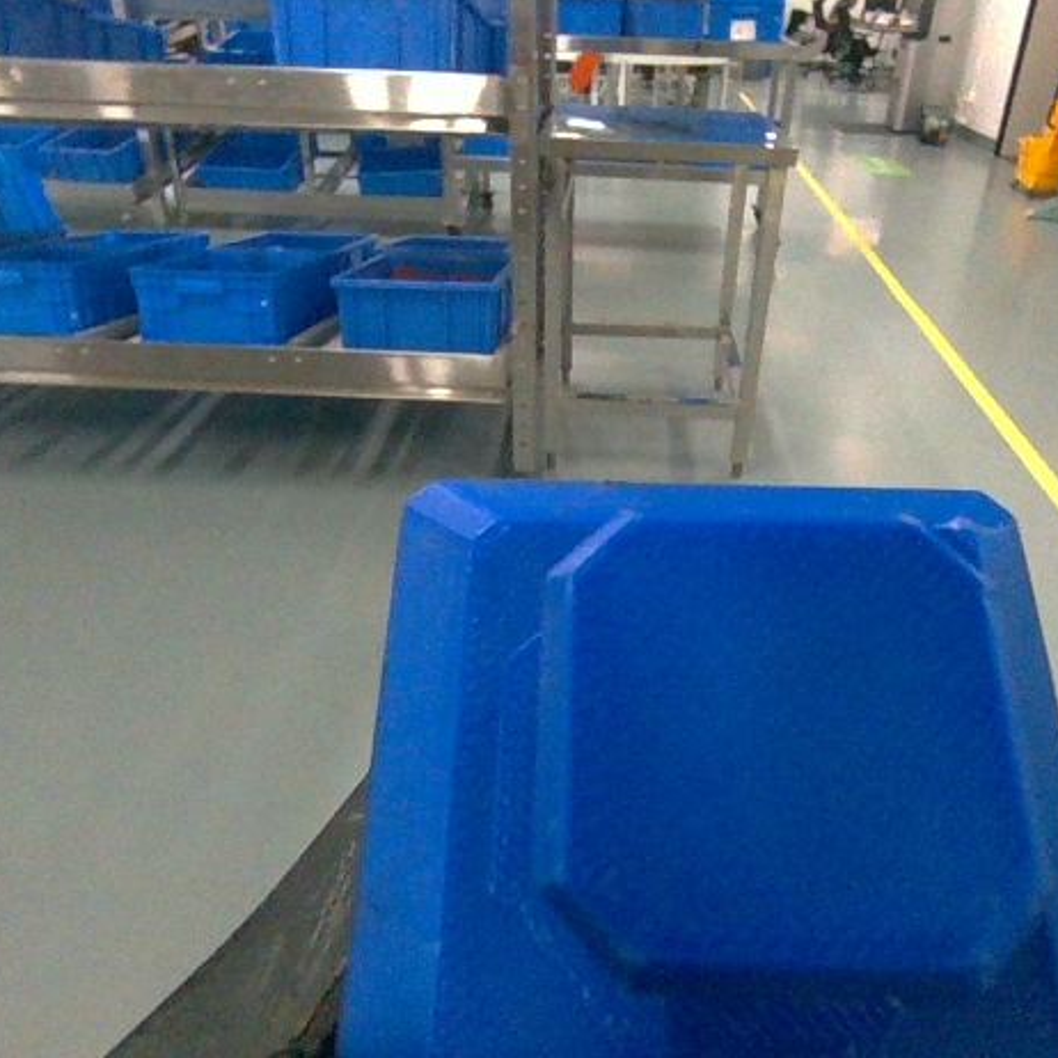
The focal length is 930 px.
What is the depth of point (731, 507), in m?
0.066
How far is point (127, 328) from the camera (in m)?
2.127
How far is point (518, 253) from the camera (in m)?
1.985
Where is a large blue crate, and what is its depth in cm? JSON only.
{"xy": [335, 17], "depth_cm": 166.4}
